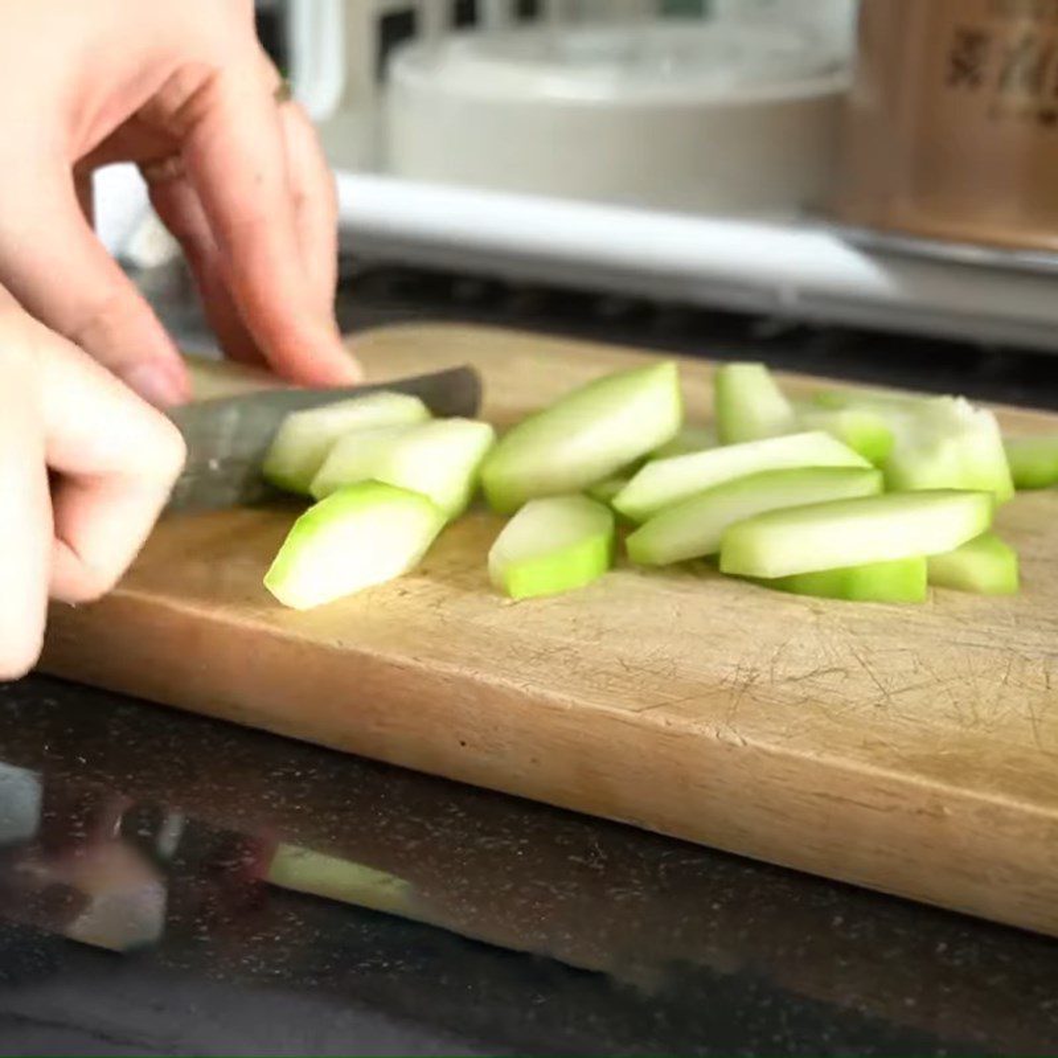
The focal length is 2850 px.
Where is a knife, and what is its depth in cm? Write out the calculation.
Position in the image: (255, 427)
Endpoints: (184, 464), (475, 372)
Span in pixels = √((475 - 184)² + (464 - 372)²) = 305 px
Physical span ≈ 8.8 cm
Distance = focal length · physical span / span in pixels = 2850 · 8.8 / 305 = 82.2 cm
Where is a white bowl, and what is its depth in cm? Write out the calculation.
Position in the image: (623, 115)
Endpoints: (389, 107), (837, 119)
Span in pixels = √((837 - 389)² + (119 - 107)²) = 448 px
Physical span ≈ 17.2 cm
Distance = focal length · physical span / span in pixels = 2850 · 17.2 / 448 = 109.4 cm
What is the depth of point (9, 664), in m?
0.683
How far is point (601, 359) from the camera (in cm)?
97.8
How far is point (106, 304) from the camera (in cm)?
77.0
